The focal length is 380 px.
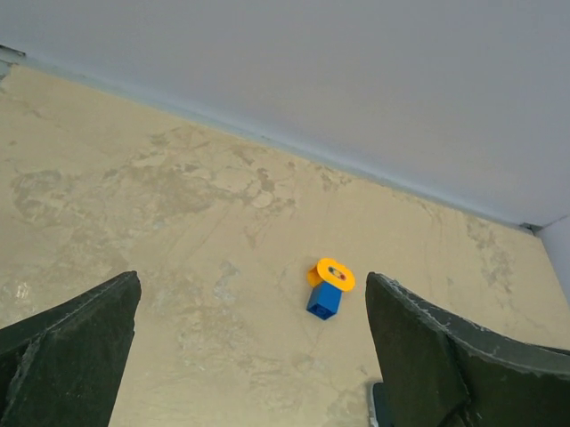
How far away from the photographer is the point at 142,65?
0.579 meters

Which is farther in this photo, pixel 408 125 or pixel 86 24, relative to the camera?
pixel 408 125

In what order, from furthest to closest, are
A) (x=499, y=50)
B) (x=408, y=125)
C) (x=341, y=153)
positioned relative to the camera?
(x=341, y=153), (x=408, y=125), (x=499, y=50)

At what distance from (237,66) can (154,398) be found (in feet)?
1.519

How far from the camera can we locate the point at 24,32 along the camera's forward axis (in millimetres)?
537

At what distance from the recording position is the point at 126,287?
129 mm

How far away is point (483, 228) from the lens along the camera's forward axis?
32.80 inches

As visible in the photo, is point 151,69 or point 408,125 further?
point 408,125

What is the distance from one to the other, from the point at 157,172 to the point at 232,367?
0.289 metres

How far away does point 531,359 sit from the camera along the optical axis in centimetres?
6.9

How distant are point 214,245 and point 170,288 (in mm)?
88

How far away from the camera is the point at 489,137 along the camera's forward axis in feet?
2.285

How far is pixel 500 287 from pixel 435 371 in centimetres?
78.0

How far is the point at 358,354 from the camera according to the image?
0.536 meters

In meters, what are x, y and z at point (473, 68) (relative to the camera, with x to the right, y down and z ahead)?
(0.281, -0.217, 0.578)

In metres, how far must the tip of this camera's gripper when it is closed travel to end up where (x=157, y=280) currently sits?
0.354

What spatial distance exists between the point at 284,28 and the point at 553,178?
0.630 m

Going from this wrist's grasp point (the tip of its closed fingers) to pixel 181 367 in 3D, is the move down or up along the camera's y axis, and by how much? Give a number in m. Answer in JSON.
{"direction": "down", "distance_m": 0.149}

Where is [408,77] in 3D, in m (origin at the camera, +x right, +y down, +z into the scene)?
(0.189, -0.208, 0.593)

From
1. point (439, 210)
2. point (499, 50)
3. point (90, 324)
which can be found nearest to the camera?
point (90, 324)

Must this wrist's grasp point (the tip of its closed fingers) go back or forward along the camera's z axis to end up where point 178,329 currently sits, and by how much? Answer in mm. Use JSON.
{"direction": "forward", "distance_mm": 299}

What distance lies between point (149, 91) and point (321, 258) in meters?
0.386

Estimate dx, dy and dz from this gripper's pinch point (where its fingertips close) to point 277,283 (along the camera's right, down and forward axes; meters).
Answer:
(0.002, 0.073, 0.392)

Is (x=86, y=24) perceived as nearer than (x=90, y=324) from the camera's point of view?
No

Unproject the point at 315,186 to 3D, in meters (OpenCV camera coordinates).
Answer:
(0.053, -0.047, 0.675)

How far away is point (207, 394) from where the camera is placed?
16.66 inches

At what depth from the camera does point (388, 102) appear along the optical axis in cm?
63.5
